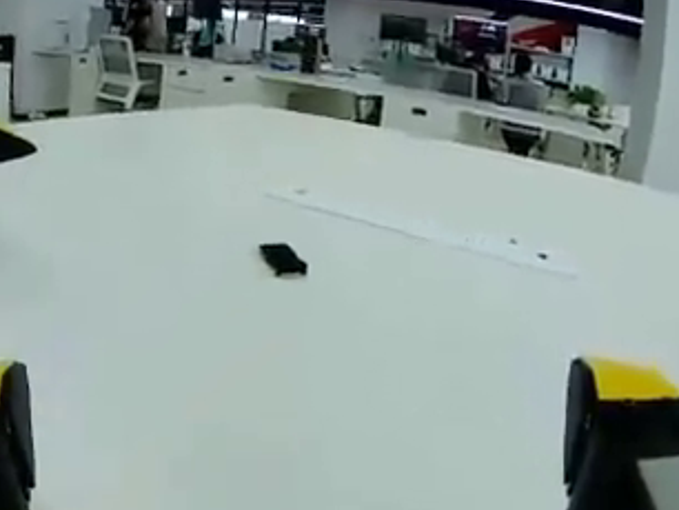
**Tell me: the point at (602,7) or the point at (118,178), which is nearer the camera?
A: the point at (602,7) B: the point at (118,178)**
B

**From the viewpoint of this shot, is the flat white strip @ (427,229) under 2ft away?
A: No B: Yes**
B

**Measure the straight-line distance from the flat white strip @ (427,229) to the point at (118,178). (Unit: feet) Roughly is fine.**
1ft

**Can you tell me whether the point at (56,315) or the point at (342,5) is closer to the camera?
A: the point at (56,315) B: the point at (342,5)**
A

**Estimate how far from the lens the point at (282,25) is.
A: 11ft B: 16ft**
B

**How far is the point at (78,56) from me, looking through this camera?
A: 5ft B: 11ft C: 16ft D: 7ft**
B

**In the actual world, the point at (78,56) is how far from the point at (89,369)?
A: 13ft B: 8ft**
A

